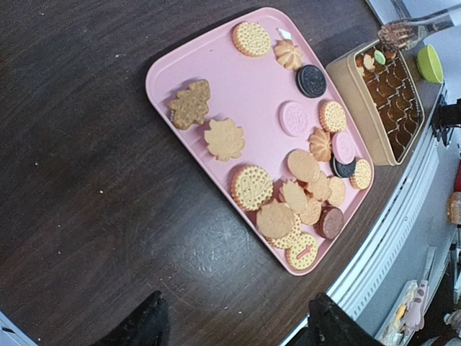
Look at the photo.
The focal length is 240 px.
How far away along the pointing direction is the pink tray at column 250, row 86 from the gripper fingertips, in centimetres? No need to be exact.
22cm.
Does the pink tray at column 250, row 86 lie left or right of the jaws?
Right.
